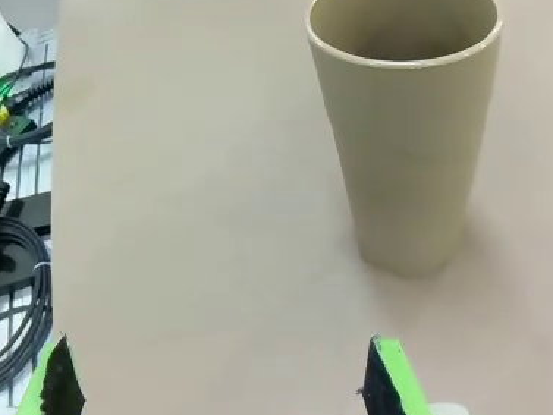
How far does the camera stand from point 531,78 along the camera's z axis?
40.3cm

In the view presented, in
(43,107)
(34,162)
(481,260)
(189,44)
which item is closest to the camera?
(481,260)

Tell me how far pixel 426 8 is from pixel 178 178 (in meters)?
0.230

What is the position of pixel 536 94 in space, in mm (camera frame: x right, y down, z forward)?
(211, -88, 389)

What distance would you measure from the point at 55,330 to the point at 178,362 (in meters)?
0.094

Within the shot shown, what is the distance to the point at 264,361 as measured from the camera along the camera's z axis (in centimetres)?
29.3

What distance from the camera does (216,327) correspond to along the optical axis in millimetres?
312

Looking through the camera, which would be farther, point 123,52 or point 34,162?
point 34,162

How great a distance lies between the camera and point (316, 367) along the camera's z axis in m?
0.286

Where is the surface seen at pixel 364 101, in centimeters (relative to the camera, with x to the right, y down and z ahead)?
(3.6, -4.3, 21.2)

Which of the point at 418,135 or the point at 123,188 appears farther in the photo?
the point at 123,188

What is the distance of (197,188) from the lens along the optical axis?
390 millimetres

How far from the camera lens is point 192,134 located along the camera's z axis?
0.432 meters

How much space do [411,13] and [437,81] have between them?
0.074 metres

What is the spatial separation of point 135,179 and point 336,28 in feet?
0.744

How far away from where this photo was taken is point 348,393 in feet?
0.892

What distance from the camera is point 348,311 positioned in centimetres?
30.4

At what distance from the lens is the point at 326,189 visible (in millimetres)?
368

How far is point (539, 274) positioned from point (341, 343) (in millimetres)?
127

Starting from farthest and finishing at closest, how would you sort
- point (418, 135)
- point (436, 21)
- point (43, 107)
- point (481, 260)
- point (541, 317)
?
point (43, 107) > point (481, 260) > point (541, 317) > point (436, 21) > point (418, 135)

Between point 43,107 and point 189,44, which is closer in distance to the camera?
point 189,44

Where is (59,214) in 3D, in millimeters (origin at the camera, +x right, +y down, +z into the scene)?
(-171, 7, 398)

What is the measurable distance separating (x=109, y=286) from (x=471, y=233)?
0.240m
